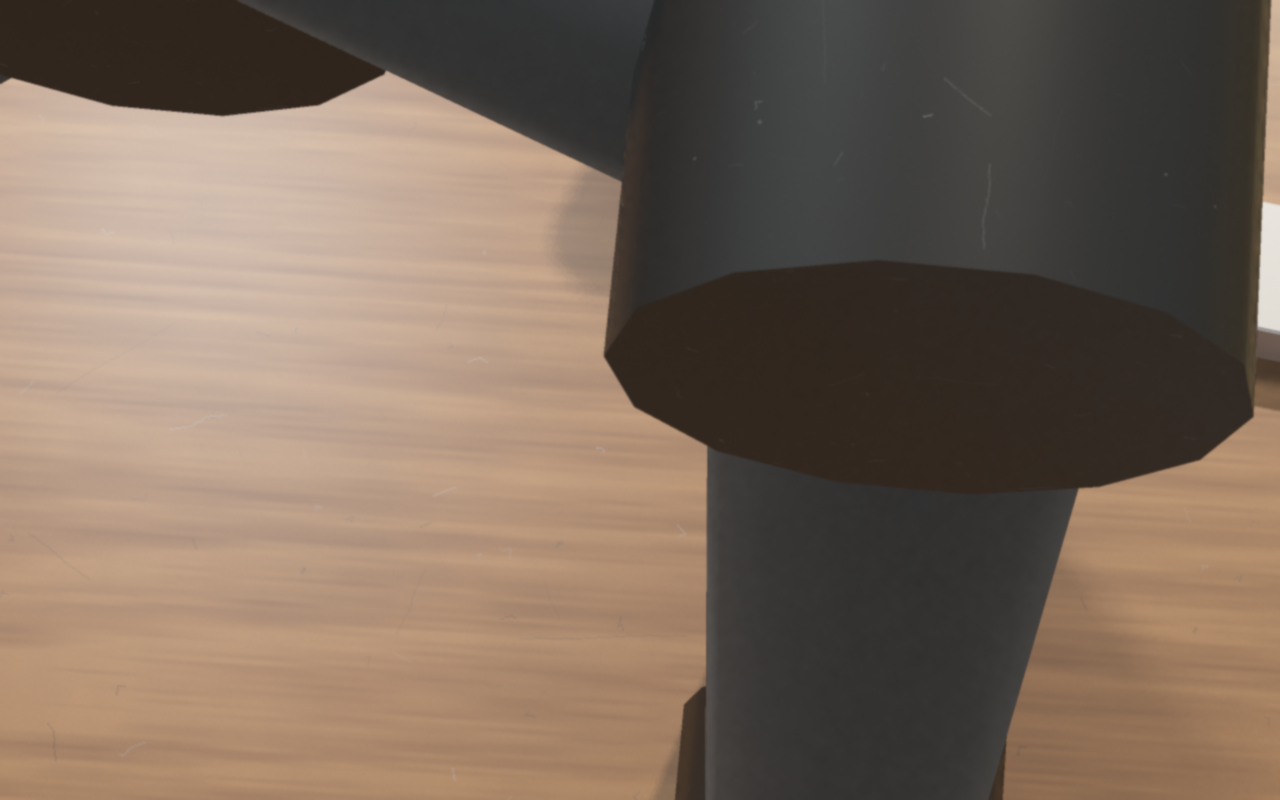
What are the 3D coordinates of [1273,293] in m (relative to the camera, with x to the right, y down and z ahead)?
(0.179, -0.030, 1.067)

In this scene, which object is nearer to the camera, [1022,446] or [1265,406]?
[1022,446]

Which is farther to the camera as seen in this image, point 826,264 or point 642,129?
point 642,129

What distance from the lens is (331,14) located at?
53.4 cm

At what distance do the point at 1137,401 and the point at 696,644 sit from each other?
592 millimetres

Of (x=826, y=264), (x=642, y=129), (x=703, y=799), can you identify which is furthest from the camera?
(x=703, y=799)

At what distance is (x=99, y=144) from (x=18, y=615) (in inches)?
5.69

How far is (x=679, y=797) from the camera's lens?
0.93 meters

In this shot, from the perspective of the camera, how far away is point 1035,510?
573 millimetres

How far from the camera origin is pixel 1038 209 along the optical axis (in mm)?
435

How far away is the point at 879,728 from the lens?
0.67 metres

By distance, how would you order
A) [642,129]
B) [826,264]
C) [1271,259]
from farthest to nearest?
1. [1271,259]
2. [642,129]
3. [826,264]

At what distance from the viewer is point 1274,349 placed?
107.4 cm

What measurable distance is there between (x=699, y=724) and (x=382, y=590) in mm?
162

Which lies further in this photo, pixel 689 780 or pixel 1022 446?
pixel 689 780

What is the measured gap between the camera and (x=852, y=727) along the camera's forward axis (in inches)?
26.41

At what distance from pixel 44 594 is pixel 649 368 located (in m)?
0.61

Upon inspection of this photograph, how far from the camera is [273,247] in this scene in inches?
43.09

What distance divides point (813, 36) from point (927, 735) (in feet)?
0.84

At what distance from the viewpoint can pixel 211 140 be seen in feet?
3.63

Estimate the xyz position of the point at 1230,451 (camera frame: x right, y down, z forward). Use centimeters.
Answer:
(16.8, 1.5, 107.3)

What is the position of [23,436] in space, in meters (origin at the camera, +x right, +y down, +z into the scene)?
(-0.175, 0.010, 1.074)

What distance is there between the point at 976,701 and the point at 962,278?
245 millimetres
